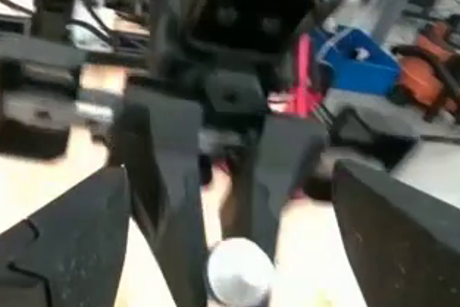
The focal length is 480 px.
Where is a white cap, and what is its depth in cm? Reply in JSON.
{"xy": [238, 269], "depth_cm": 14.2}
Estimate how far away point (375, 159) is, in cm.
22.5
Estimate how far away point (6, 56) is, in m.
0.178
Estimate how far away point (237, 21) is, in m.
0.197
